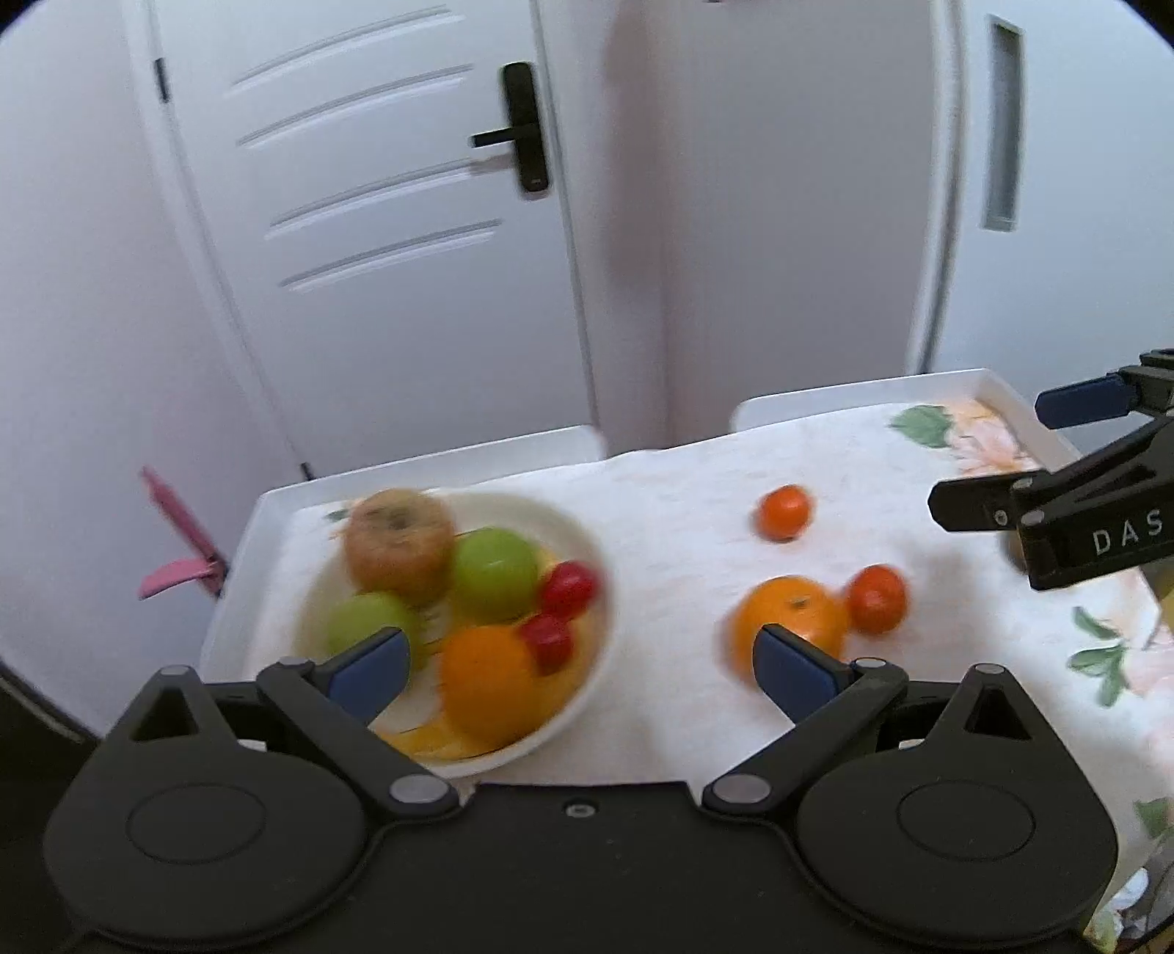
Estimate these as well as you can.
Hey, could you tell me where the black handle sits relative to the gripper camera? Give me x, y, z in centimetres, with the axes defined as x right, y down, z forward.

-11.0, -71.4, 85.4

